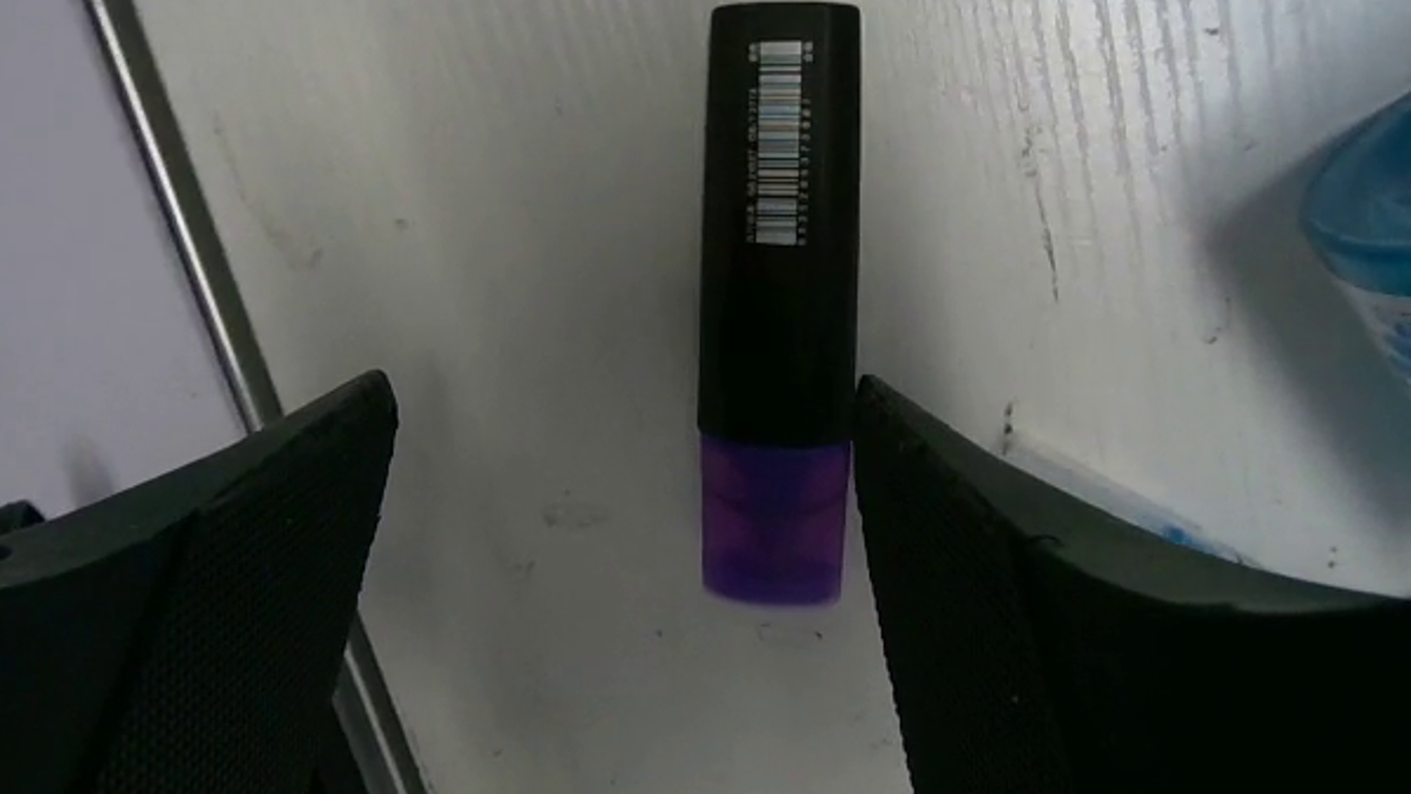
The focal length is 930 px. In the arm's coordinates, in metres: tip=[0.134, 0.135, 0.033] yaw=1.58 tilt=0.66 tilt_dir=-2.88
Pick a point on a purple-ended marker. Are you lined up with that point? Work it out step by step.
Purple-ended marker: at (785, 57)
Spot straight below the gripper: (651, 348)
Offset right in the picture ≈ 0.023 m
Offset up in the picture ≈ 0.054 m
Picture right, in the arm's axes = (cos(yaw), sin(yaw)) = (cos(1.58), sin(1.58)) = (-0.009, 1.000)
Picture up, in the arm's axes = (-sin(yaw), cos(yaw)) = (-1.000, -0.009)
Move = offset right * picture right + offset up * picture up = 0.023 * (-0.009, 1.000) + 0.054 * (-1.000, -0.009) = (-0.054, 0.023) m
New position = tip + move = (0.134, 0.135) + (-0.054, 0.023) = (0.080, 0.158) m
Length of the move = sqrt((-0.054)^2 + 0.023^2) = 0.059 m
Lined up (within 0.02 m)? 0.059 >= 0.02, so no
